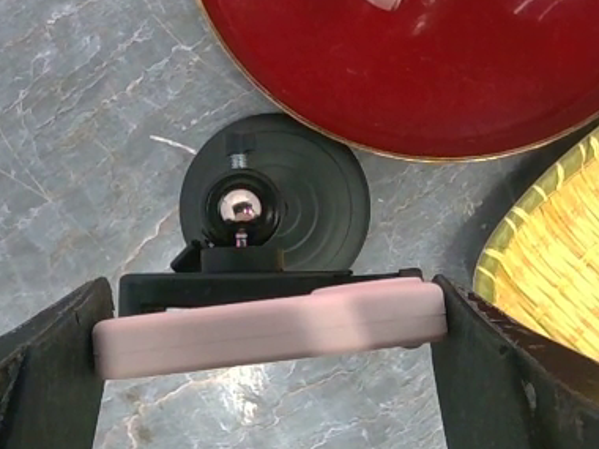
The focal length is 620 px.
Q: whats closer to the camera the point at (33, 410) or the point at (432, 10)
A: the point at (33, 410)
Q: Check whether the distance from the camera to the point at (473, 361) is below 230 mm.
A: yes
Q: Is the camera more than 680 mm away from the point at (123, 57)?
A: no
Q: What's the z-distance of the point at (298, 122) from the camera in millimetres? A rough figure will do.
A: roughly 360 mm
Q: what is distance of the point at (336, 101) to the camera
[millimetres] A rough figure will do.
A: roughly 363 mm
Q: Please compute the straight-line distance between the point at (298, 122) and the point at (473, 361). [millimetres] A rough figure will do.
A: roughly 261 mm
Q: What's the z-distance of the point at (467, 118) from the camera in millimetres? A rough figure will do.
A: roughly 363 mm
